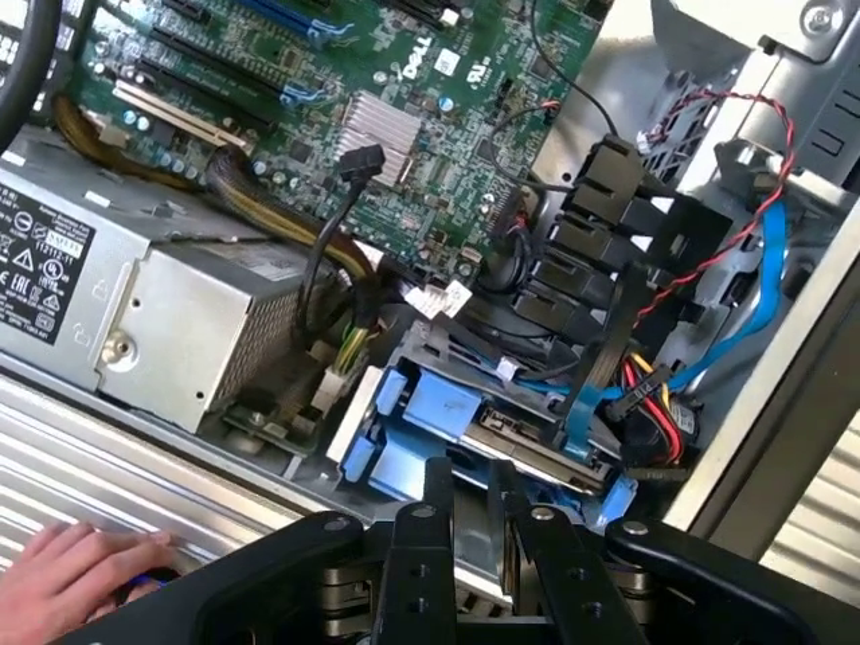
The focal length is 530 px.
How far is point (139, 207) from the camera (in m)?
0.242
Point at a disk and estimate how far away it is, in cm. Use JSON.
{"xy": [532, 448], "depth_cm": 22.5}
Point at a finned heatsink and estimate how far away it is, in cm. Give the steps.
Position in the image: (374, 128)
Endpoints: (342, 120), (409, 155)
Span in the image = √((409 - 342)² + (155 - 120)²) = 76 px
Actual span ≈ 4.6 cm
Depth = focal length · actual span / span in the image = 530 · 4.6 / 76 = 32.1 cm
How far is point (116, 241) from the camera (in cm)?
19.9
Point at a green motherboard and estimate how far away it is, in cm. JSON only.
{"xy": [311, 81], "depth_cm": 32.9}
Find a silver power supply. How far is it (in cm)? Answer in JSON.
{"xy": [176, 297], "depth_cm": 20.3}
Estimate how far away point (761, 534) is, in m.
0.207
